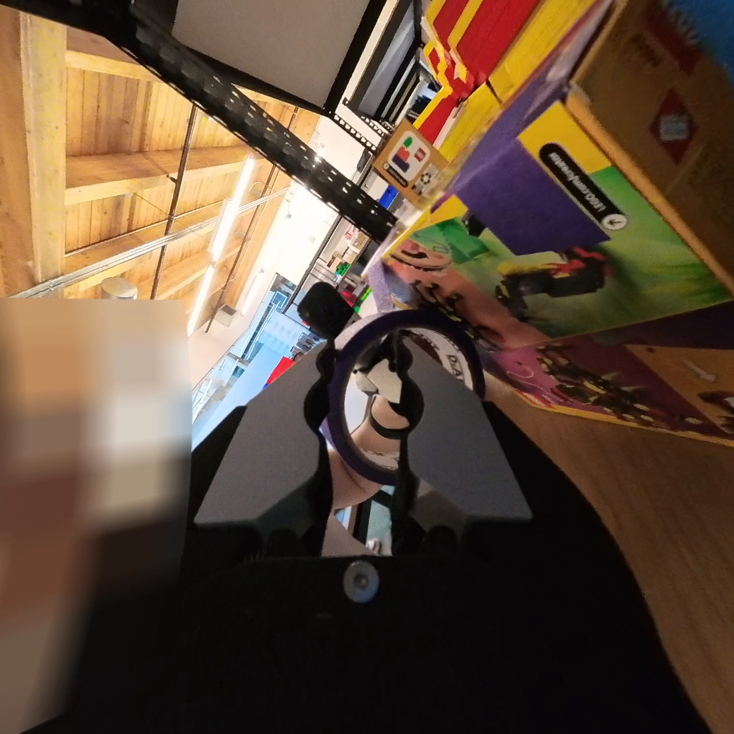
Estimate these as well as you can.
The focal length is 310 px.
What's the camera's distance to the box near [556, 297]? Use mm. 108 mm or so.
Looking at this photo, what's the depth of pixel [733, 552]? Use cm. 11.3 cm, roughly.
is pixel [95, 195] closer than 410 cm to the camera Yes
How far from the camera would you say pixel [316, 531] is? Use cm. Pixel [316, 531] sits about 23.6 cm away.
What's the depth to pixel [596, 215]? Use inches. It's 2.9 in away.
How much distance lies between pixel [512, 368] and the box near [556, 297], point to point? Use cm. Best guess: 7.9 cm.
